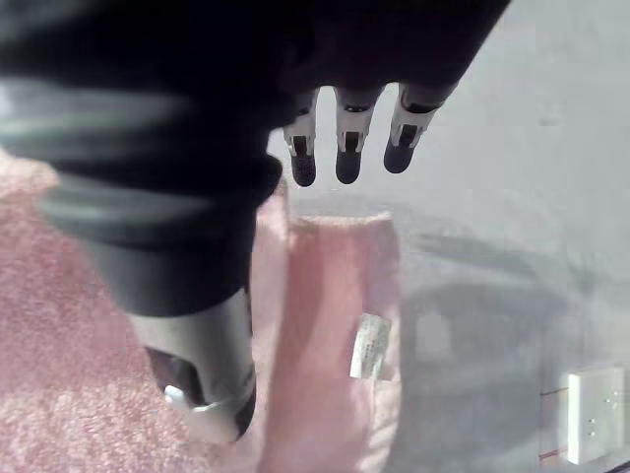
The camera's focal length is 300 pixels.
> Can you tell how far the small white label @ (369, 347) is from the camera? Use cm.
Roughly 17.8 centimeters
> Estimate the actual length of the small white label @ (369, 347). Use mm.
Roughly 38 millimeters
